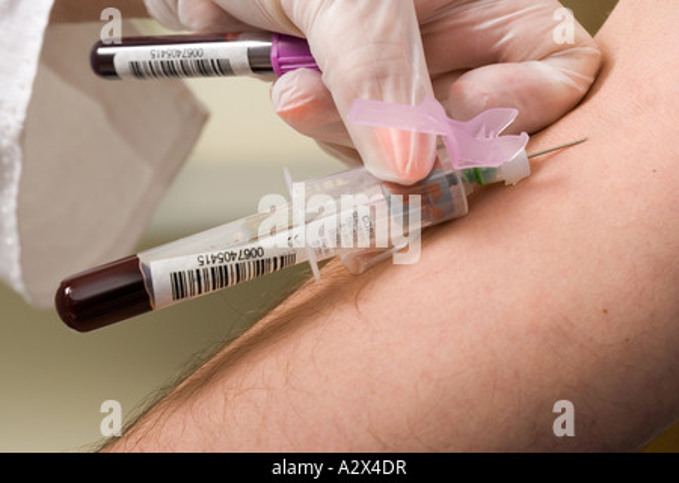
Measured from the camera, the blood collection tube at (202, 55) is 323 mm away.
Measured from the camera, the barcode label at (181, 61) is 324 mm away.
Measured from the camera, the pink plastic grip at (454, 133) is 270 mm away.
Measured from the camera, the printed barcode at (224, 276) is 278 mm away.
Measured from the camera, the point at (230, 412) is 269 mm away.
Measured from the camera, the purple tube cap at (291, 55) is 321 mm away.
